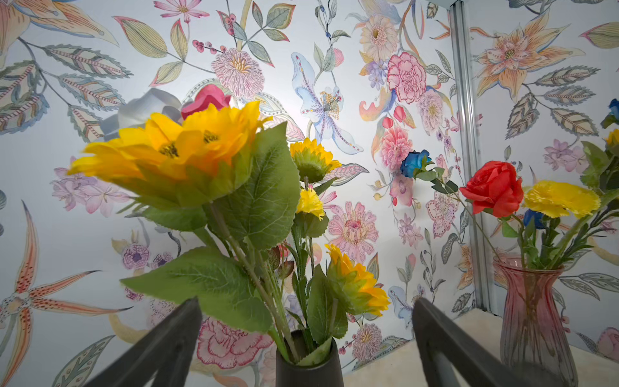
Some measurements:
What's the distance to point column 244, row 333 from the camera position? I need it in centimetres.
~41.2 centimetres
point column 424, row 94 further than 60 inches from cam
no
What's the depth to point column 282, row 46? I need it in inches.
~19.0 inches
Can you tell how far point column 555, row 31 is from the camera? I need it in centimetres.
~55.0 centimetres
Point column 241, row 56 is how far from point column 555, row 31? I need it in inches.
~30.9 inches
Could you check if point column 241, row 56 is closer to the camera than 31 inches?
yes
